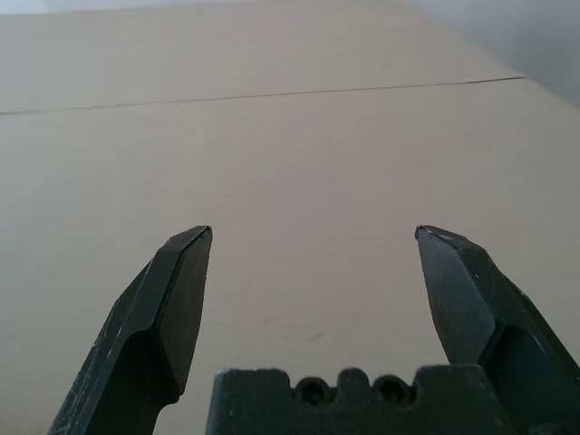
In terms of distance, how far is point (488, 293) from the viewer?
8.4 centimetres

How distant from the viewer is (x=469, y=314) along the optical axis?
0.09m

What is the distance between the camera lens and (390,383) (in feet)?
0.21

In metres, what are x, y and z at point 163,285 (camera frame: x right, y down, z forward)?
(-0.028, 0.016, 0.083)

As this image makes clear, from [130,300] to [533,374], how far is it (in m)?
0.09

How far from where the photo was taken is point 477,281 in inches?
3.47

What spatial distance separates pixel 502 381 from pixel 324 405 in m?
0.05

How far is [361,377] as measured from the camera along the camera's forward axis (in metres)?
0.07

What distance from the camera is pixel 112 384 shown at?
6.4cm

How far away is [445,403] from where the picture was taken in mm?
61

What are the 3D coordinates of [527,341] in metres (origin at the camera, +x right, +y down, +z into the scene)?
(0.051, 0.026, 0.074)

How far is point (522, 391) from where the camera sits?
0.08m

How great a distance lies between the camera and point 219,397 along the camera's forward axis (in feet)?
0.20

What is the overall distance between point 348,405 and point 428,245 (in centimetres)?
7.0

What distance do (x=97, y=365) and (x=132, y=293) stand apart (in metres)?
0.02

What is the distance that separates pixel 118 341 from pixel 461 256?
0.282 feet

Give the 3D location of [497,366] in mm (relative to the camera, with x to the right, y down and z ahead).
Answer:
(50, 35, 83)
